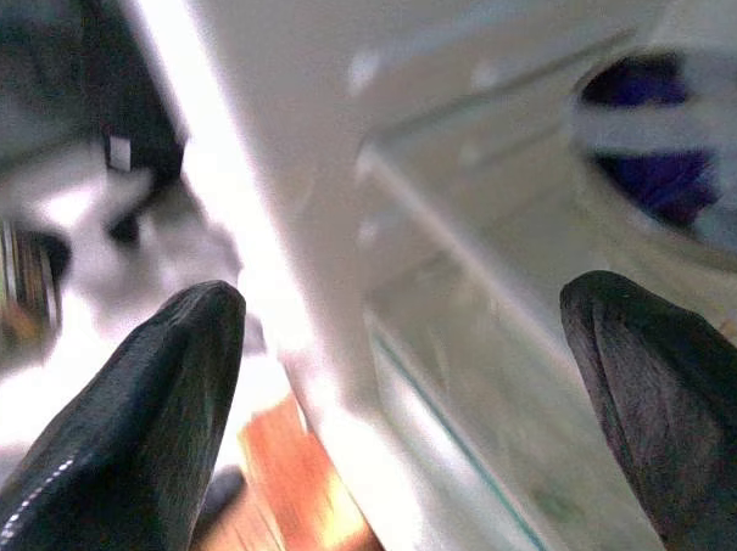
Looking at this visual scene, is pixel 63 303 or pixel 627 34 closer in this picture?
pixel 627 34

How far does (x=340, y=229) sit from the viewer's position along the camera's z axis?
0.316m

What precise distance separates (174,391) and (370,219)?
0.858ft

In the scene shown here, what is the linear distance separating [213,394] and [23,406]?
3.313 ft

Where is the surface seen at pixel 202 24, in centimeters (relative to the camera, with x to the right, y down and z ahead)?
(-6.1, -9.2, 17.7)

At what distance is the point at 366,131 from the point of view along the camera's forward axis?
0.259 metres

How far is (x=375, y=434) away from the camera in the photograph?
60.0 cm

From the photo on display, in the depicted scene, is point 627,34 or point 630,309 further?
point 627,34

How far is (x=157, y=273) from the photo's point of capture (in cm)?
100.7

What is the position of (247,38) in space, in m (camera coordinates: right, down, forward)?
(-0.048, -0.093, 0.189)

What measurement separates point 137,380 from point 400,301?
368 millimetres

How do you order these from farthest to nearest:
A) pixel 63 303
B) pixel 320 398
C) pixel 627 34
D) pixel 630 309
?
1. pixel 63 303
2. pixel 320 398
3. pixel 627 34
4. pixel 630 309

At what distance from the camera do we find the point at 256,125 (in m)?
0.224

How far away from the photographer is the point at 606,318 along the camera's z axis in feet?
0.275

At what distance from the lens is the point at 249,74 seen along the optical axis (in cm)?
20.2

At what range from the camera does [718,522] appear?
0.208 feet

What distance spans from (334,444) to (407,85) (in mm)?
472

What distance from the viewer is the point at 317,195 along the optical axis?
0.280 meters

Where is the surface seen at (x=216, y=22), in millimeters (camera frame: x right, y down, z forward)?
(-57, -94, 179)

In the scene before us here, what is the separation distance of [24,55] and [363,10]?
992 millimetres

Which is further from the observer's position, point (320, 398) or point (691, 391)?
point (320, 398)

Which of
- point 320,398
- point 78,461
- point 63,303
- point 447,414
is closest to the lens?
point 78,461

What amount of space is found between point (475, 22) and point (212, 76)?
0.134 metres
